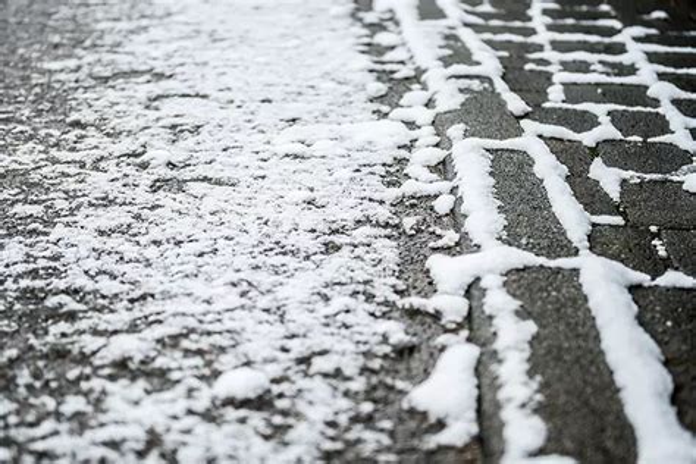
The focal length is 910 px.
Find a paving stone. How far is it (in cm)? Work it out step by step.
Location: (527, 207)
Endpoints: (499, 150), (551, 256)
Size in the image = √((551 - 499)² + (256 - 150)²) = 118 px
True size ≈ 11.0 cm
Depth = focal length × true size / size in the image = 910 × 11.0 / 118 = 84.8 cm
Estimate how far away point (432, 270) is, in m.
0.801
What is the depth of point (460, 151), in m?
0.941
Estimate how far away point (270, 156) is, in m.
0.979
